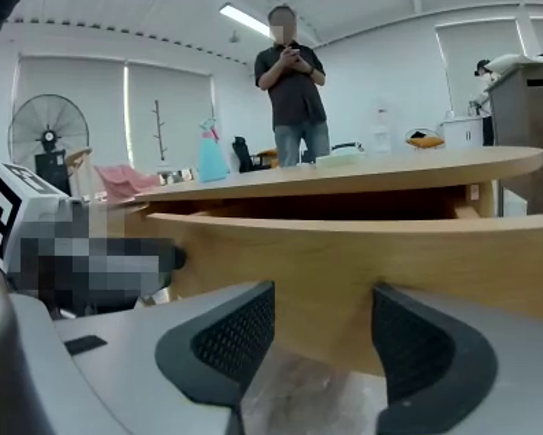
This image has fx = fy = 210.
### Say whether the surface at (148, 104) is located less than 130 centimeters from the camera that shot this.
No.

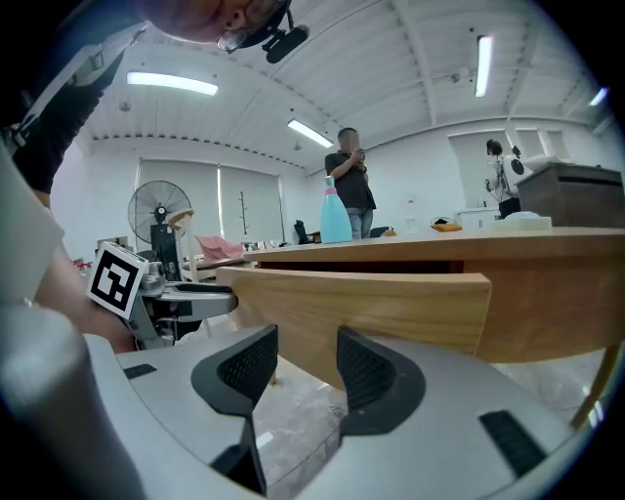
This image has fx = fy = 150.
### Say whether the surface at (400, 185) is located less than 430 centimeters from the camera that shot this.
Yes.

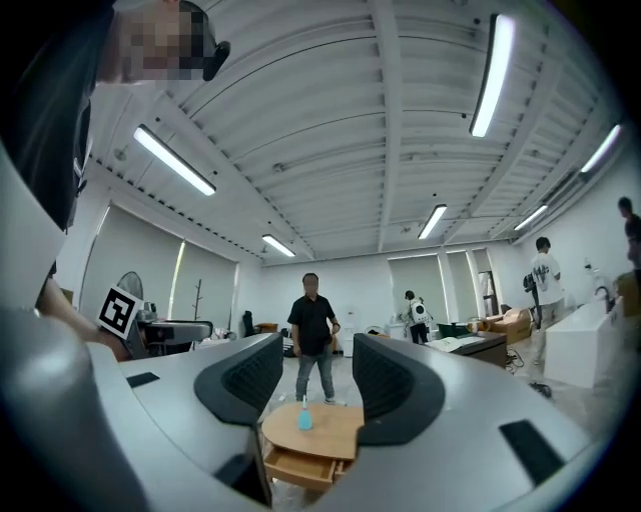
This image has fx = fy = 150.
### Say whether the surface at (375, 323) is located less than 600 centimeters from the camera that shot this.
Yes.

